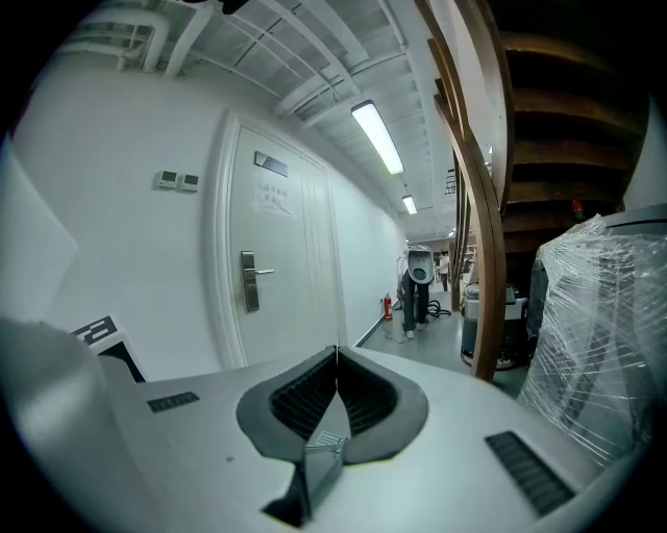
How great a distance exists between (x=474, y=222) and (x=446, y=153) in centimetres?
200.5

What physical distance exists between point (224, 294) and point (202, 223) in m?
0.43

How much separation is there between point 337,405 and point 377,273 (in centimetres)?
227.3

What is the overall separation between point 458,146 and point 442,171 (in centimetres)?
215.3

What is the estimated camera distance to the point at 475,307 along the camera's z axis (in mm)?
1212

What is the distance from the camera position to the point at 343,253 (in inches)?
76.69

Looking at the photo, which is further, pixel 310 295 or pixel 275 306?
pixel 310 295

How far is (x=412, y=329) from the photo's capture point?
7.327 ft

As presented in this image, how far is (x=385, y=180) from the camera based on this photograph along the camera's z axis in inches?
123.34

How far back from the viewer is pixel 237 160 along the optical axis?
865 millimetres

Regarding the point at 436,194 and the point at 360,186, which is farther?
the point at 436,194

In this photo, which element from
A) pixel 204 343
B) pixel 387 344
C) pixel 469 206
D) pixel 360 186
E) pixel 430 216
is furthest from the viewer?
pixel 430 216

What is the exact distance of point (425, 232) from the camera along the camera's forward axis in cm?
458.6

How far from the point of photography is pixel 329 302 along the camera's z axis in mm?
1632

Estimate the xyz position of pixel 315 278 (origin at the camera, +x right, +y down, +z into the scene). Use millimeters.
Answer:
(-201, 88, 1475)

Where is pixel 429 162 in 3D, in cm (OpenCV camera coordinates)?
(180.0, -205.7, 242.7)

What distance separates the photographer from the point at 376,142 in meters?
1.55

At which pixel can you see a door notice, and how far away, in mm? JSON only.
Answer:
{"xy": [276, 198], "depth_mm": 1159}
